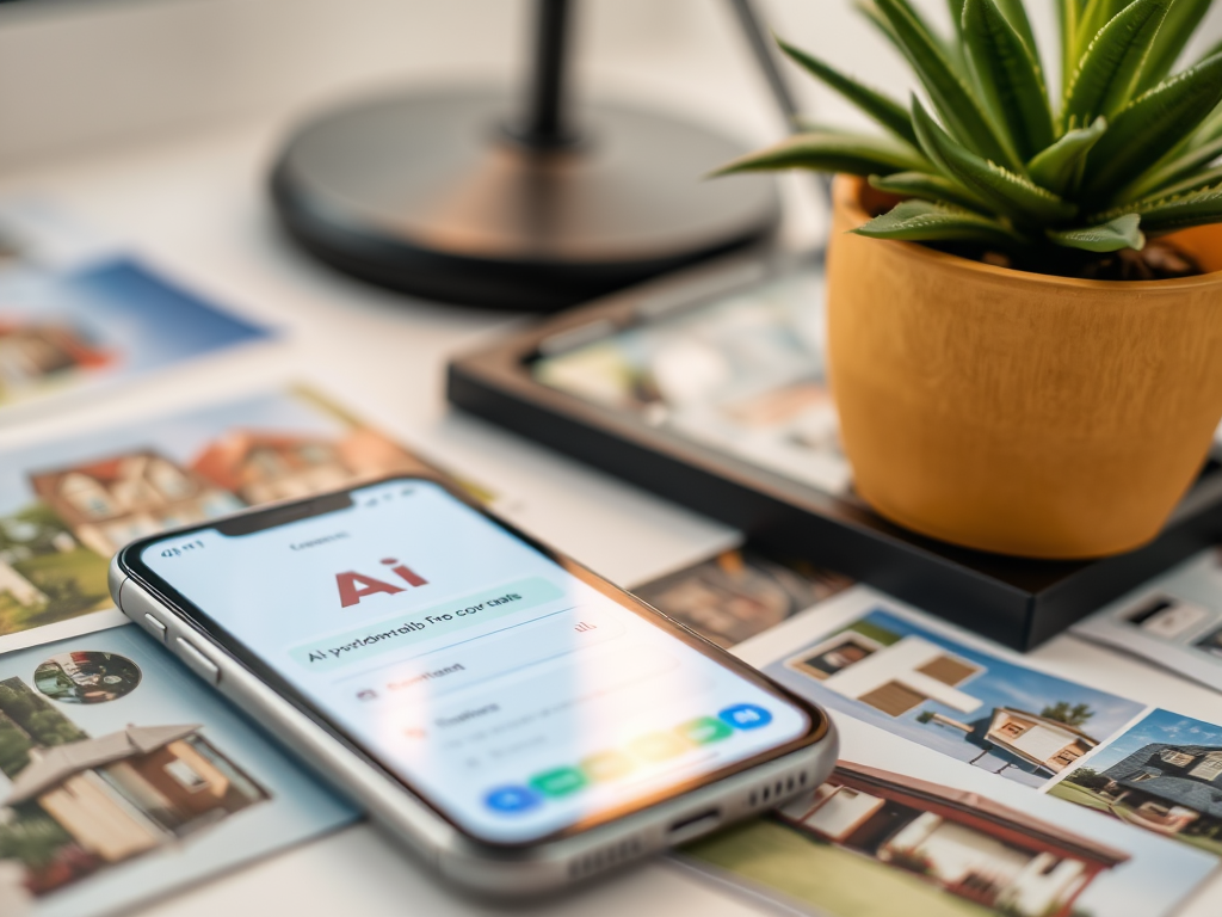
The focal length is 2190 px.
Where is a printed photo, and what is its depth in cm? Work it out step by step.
Location: (956, 697)
Edges: (791, 653), (1114, 733)
Size in the image = √((1114 − 791)² + (733 − 653)²) = 333 px
Actual size ≈ 7.3 cm
Distance from the camera = focal length × actual size ÷ size in the image = 2190 × 7.3 ÷ 333 = 48.0 cm
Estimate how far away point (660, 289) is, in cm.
63.3
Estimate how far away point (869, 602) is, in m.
0.513
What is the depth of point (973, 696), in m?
0.478
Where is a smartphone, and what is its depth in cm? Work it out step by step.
Location: (471, 682)
Edges: (119, 555), (809, 791)
Size in the image = √((809 − 119)² + (791 − 555)²) = 729 px
Actual size ≈ 14.7 cm
Distance from the camera = focal length × actual size ÷ size in the image = 2190 × 14.7 ÷ 729 = 44.2 cm
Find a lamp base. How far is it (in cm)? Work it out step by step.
Location: (510, 199)
Edges: (271, 189), (777, 210)
Size in the image = √((777 − 271)² + (210 − 189)²) = 506 px
Actual size ≈ 15.5 cm
Distance from the camera = focal length × actual size ÷ size in the image = 2190 × 15.5 ÷ 506 = 67.1 cm
